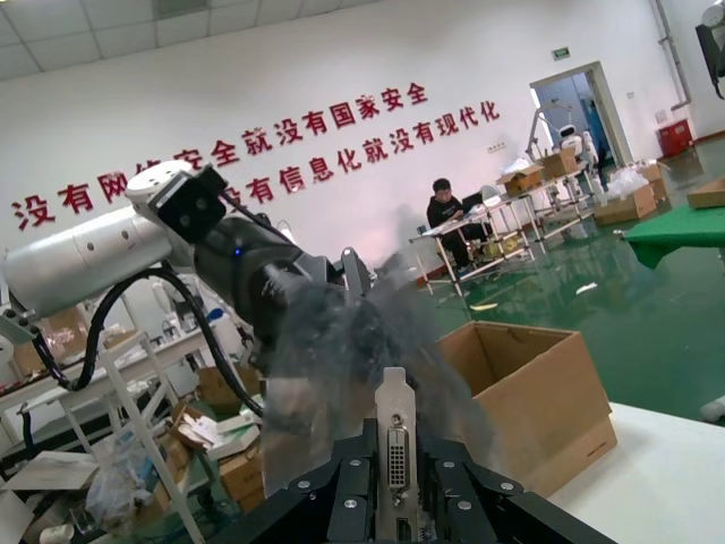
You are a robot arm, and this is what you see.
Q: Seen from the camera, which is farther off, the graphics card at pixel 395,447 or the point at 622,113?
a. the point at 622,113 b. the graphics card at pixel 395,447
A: a.
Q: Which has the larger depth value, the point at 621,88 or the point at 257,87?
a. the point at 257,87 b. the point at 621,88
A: b.
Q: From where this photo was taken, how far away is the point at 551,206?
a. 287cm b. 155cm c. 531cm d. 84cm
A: c.
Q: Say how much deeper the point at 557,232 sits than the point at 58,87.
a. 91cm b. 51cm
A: a.
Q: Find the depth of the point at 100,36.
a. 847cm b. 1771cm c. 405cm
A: c.
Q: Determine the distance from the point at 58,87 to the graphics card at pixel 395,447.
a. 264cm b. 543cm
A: b.
